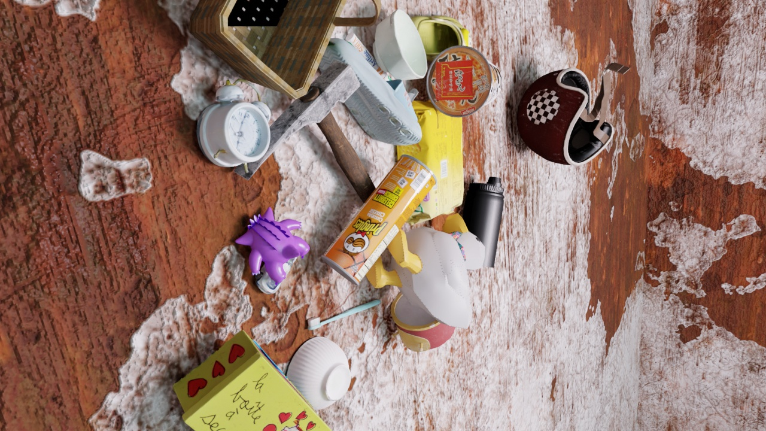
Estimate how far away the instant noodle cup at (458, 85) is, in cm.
101.8
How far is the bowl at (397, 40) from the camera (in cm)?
92.4
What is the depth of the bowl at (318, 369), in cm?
88.8
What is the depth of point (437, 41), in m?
0.99
